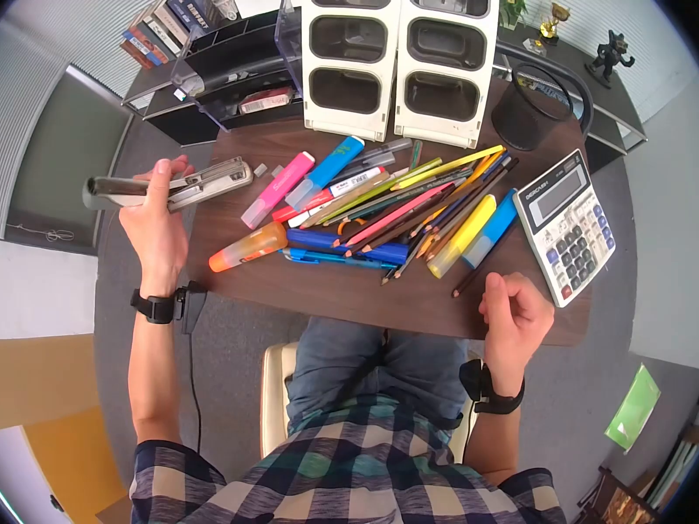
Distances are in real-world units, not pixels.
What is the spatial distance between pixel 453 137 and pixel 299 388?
1.649 feet

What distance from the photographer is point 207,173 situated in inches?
11.45

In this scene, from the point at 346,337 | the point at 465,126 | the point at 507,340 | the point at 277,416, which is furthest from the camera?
the point at 277,416

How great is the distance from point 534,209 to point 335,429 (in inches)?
15.12

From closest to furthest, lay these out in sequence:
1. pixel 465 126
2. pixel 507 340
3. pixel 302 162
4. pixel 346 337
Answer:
pixel 507 340 → pixel 465 126 → pixel 302 162 → pixel 346 337

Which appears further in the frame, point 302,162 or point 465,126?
point 302,162

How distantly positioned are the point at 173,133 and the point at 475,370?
1.540 metres

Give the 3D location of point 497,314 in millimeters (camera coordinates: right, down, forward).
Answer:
(136, 48, 216)

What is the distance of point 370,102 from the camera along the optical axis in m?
0.268

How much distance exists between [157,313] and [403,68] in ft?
1.293

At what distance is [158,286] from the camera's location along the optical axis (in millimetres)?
248

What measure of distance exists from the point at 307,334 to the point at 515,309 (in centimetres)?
40.6

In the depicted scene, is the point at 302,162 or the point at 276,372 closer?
the point at 302,162

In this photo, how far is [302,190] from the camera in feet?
0.960

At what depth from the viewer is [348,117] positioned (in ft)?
0.949

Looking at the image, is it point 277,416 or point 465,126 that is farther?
point 277,416

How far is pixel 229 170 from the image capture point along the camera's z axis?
298 mm

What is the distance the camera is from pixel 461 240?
27.9 cm

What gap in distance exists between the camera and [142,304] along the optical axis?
24.3 cm

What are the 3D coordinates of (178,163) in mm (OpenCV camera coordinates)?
(-211, -124, 267)

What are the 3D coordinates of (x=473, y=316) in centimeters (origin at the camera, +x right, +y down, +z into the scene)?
(14.7, 6.4, 28.9)

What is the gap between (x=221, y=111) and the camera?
12.69 inches

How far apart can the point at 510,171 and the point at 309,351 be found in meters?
0.462
